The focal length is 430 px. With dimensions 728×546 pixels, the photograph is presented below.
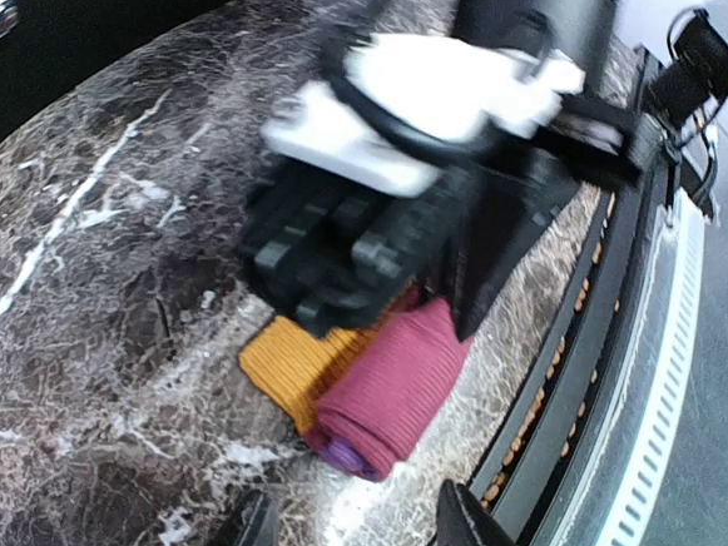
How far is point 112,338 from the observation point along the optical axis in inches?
5.91

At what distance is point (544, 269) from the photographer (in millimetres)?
235

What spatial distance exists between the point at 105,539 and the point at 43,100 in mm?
214

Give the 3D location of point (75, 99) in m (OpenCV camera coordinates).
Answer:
(-0.157, -0.096, 0.186)

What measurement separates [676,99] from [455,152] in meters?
0.474

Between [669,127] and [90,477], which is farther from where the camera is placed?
[669,127]

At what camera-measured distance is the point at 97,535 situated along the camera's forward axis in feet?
0.386

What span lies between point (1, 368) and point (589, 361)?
290 mm

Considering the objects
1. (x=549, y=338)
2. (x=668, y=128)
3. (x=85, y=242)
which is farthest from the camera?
(x=668, y=128)

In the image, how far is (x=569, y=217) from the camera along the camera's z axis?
0.262m

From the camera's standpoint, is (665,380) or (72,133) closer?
(72,133)

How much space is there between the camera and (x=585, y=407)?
210 millimetres

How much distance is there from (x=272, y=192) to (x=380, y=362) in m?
0.087

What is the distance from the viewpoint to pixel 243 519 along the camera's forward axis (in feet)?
0.231

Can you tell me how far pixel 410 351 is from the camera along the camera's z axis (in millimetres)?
151

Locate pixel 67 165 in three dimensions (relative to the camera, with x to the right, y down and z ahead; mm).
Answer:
(-144, -53, 171)

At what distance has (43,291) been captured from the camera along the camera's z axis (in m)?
0.146

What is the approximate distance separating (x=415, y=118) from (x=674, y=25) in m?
0.711

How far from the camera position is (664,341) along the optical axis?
24.4 cm

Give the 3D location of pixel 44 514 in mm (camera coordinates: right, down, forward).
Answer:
(-120, 91, 113)

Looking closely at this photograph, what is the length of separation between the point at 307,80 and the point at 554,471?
252 millimetres

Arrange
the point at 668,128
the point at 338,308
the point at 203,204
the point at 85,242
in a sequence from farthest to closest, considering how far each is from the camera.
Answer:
the point at 668,128 → the point at 203,204 → the point at 85,242 → the point at 338,308

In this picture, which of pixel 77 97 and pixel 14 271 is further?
pixel 77 97
